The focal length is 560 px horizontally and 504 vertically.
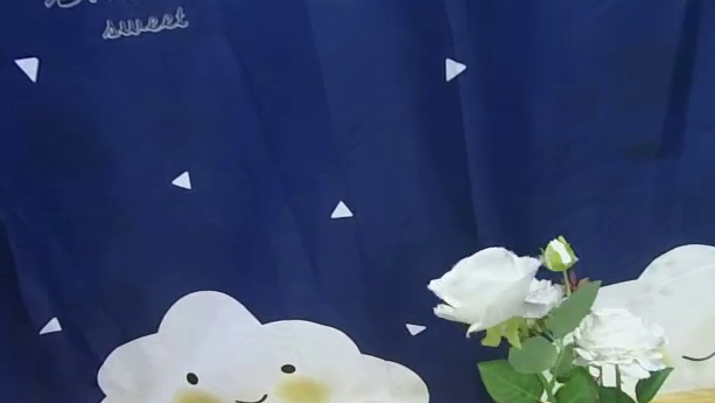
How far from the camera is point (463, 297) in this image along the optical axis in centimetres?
38.9

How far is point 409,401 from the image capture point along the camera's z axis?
0.743 meters

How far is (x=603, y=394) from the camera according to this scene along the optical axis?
0.431 m

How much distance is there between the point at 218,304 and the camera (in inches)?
27.80

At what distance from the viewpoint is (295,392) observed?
2.465ft

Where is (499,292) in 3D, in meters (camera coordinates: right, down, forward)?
(0.099, 0.070, 0.377)

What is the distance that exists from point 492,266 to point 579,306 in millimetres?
84

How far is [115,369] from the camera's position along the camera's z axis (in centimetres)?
74.7

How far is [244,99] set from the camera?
588 mm

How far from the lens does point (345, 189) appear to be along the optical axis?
0.606 meters

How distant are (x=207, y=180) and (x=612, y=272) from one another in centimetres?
47.6

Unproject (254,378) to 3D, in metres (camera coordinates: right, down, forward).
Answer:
(-0.134, 0.261, 0.746)

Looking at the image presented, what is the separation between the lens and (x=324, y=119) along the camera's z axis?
0.579m

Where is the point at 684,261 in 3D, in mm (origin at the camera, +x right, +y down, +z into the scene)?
(383, 77, 610)
